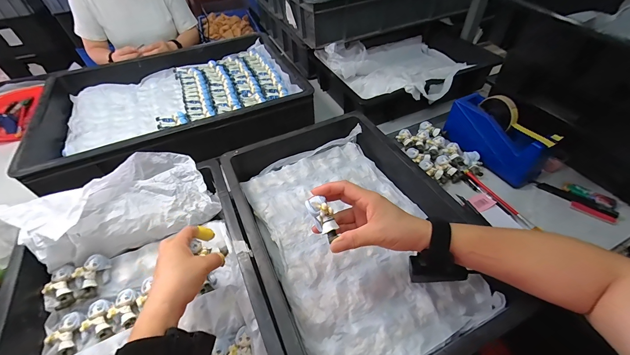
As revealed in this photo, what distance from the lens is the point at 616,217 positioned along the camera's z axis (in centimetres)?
43.7

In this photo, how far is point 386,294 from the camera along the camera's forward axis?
0.390 meters

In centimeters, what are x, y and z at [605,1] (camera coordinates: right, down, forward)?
(54.7, -33.1, 51.0)

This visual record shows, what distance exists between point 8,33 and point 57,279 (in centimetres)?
240.3

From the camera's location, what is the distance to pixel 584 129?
45.9 cm

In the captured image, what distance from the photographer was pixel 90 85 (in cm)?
74.4

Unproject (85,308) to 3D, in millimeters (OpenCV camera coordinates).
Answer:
(-341, 195, 404)

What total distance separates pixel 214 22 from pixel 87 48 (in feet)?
4.016

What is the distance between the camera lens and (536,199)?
50.1 centimetres

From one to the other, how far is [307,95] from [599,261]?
0.536 meters

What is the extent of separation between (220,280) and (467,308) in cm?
36.8

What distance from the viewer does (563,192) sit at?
48.5cm

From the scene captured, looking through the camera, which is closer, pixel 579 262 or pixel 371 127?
pixel 579 262

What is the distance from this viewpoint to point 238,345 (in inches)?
14.21

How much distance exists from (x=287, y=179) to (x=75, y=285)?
378 millimetres

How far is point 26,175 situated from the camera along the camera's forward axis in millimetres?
478

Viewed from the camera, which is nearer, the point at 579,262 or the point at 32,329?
the point at 579,262

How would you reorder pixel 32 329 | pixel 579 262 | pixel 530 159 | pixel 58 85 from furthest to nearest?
1. pixel 58 85
2. pixel 530 159
3. pixel 32 329
4. pixel 579 262

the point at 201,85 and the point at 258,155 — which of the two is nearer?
the point at 258,155

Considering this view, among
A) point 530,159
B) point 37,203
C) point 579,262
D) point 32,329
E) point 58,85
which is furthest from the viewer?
point 58,85

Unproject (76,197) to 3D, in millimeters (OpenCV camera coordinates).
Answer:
(-341, 28, 388)

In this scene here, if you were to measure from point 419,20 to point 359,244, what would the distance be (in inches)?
29.30

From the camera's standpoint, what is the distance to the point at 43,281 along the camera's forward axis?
403 millimetres
